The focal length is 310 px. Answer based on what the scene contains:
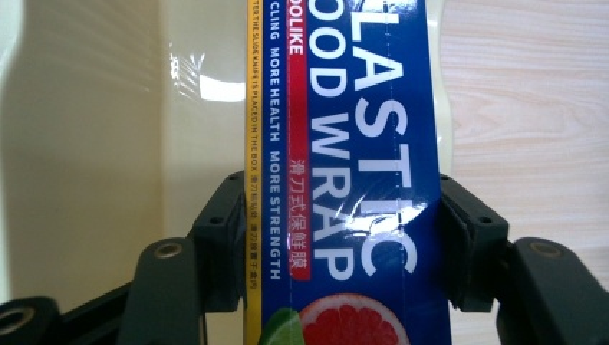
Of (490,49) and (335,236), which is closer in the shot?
(335,236)

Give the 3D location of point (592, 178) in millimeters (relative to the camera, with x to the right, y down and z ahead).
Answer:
(306, 8, 327)

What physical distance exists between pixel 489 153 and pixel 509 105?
49 mm

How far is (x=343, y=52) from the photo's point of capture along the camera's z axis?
9.2 cm

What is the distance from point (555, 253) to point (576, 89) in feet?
1.12

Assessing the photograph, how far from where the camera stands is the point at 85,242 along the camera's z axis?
0.14m

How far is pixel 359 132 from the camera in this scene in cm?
8.9

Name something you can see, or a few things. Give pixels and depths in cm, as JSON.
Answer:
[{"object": "glossy blue plastic wrap box", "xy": [352, 144], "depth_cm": 8.8}]

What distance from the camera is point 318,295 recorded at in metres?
0.08

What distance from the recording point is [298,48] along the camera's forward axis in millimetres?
91

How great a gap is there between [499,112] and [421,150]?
26.2cm

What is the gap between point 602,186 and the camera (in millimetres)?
330

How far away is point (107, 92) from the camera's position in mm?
161

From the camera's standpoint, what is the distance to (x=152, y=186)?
0.751 feet

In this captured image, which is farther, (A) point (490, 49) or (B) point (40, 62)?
(A) point (490, 49)

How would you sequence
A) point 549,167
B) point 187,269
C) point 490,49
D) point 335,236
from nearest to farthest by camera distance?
point 187,269 → point 335,236 → point 490,49 → point 549,167

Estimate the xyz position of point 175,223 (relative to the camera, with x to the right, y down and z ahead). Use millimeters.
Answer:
(-103, 42, 252)

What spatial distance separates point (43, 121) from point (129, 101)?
0.251 feet
